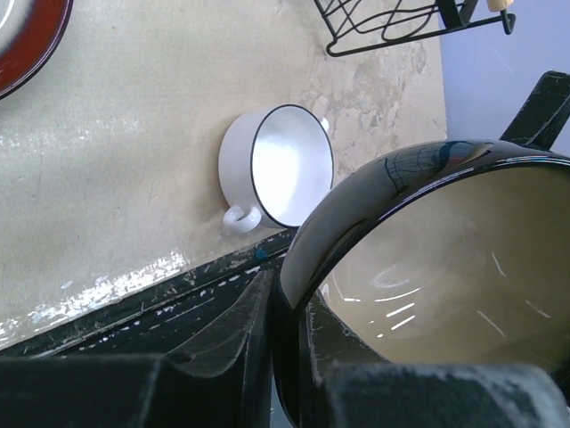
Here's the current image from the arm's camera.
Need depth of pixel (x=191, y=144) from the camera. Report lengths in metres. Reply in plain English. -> Pixel (x=191, y=144) has a depth from the camera of 0.319 m.
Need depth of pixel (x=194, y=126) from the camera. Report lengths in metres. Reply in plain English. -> Pixel (x=194, y=126) has a depth from the camera of 0.321 m.
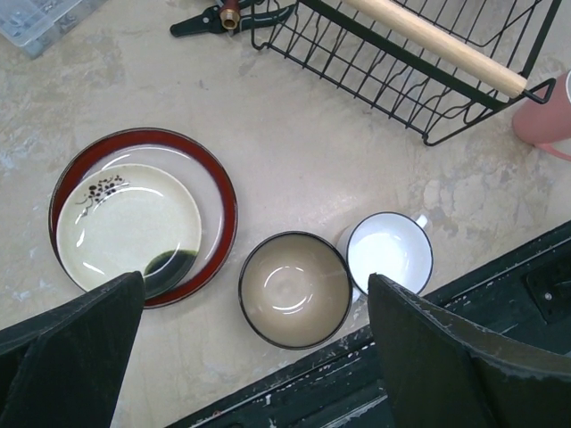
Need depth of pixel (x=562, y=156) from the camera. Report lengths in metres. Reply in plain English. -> Pixel (x=562, y=156) has a depth from the camera of 0.534 m.
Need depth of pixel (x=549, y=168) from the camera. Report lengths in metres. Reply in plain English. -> Pixel (x=549, y=168) has a depth from the camera of 0.577 m.
